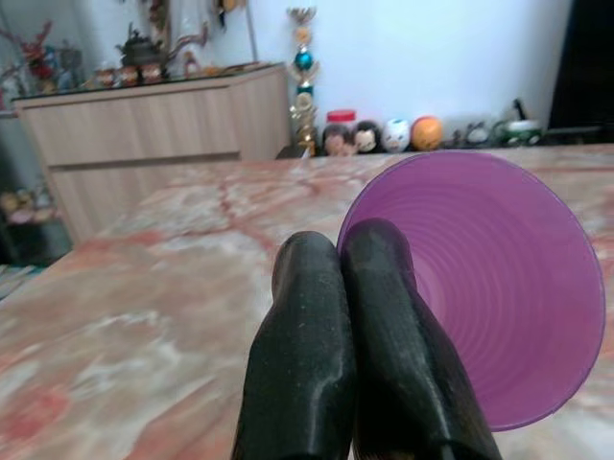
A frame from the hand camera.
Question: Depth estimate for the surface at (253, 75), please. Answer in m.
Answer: Approximately 1.054 m.

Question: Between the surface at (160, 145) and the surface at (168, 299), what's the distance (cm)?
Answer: The distance is about 70.0 cm.

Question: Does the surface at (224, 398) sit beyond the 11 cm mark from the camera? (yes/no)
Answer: Yes.

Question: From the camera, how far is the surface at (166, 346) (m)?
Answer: 0.325 m, roughly.

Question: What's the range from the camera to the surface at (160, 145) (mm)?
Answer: 983 mm, roughly.

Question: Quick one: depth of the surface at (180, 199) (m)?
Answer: The depth is 0.667 m.

